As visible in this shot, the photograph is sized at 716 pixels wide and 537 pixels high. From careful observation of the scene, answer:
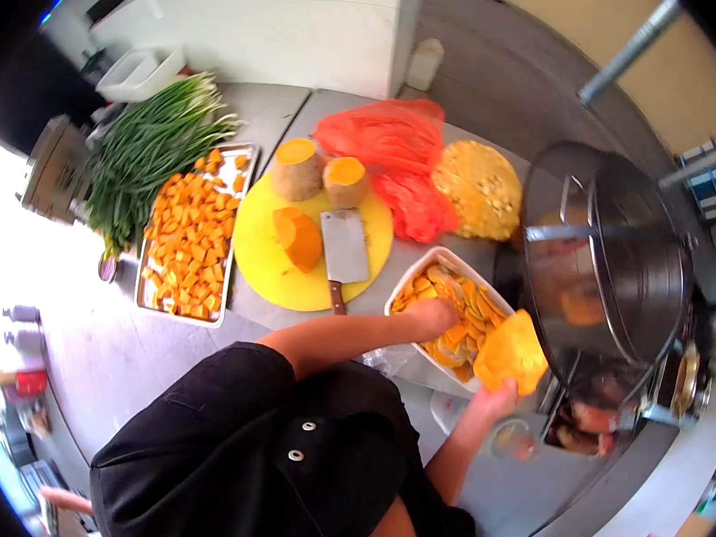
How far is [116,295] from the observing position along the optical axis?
4.731 ft

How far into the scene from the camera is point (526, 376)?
457 mm

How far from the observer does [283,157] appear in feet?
1.98

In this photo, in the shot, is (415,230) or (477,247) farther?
(477,247)

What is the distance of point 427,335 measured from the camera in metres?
0.49

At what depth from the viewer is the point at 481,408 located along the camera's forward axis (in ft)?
1.29

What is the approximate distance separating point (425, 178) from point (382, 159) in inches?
5.40

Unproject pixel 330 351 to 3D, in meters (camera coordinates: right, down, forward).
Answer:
(-0.037, 0.111, 0.357)

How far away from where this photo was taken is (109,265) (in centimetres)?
141.1

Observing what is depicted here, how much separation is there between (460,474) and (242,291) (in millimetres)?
686

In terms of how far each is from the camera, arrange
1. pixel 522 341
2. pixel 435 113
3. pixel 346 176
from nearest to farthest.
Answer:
1. pixel 522 341
2. pixel 346 176
3. pixel 435 113

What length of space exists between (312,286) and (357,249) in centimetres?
14.1

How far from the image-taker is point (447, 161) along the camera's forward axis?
2.114ft

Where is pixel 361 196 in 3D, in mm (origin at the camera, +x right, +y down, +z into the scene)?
(8, -187, 696)

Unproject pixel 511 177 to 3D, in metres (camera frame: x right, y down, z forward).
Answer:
(0.442, -0.272, 0.685)

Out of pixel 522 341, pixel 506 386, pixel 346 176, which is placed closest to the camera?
pixel 506 386

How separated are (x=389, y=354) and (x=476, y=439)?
316 mm

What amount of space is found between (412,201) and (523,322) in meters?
0.35

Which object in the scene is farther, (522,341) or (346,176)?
(346,176)

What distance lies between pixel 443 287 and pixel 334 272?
260 millimetres

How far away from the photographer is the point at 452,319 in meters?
0.50

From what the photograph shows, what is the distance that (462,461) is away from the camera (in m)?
0.35
